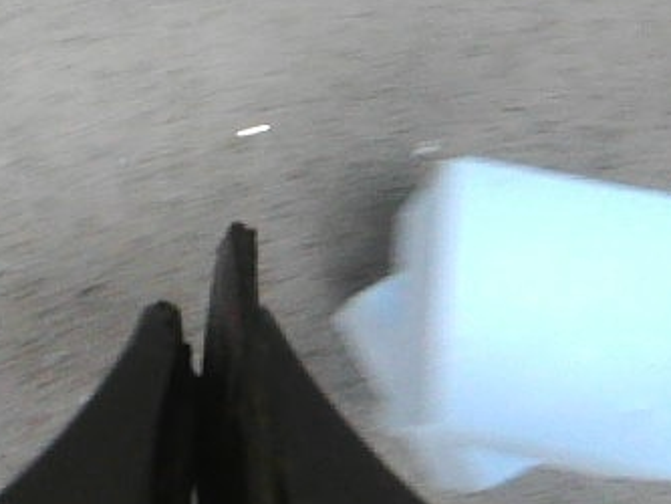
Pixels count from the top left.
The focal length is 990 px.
how much further is the point at (x=585, y=71) than the point at (x=61, y=420) from the cam
A: 4.8 centimetres
B: 1.5 centimetres
C: 8.6 centimetres
D: 2.6 centimetres
A

how much further is the point at (x=492, y=101) than the point at (x=484, y=345) from the cam
A: 29.6 centimetres
B: 43.3 centimetres
C: 13.9 centimetres
D: 20.3 centimetres
C

how much further is the point at (x=45, y=420) than the point at (x=492, y=267) from the cam
A: 77.6 centimetres
B: 38.4 centimetres
C: 9.4 centimetres
D: 19.0 centimetres
C

depth from camera for the point at (x=69, y=365)
A: 32.0 centimetres
B: 100.6 centimetres
C: 68.7 centimetres
D: 46.9 centimetres
A

Q: distance between the point at (x=492, y=101) and the point at (x=45, y=420)?
A: 9.7 centimetres
B: 18.8 centimetres
B

